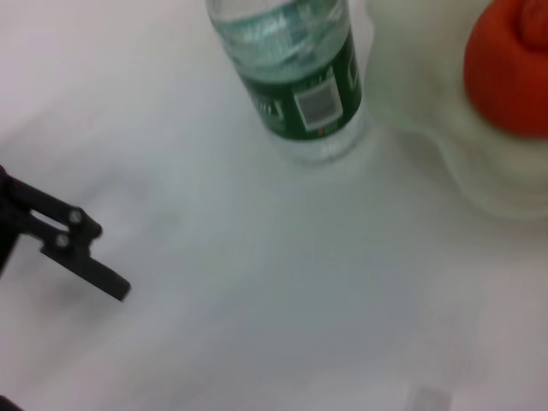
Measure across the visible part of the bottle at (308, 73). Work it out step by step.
True size: about 5.7 cm
Edge pixels: (244, 84), (357, 65)
Size in pixels = sqrt((357 - 244)^2 + (84 - 65)^2) = 115 px
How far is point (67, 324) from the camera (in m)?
0.301
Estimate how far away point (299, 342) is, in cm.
26.4
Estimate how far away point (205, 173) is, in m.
0.324
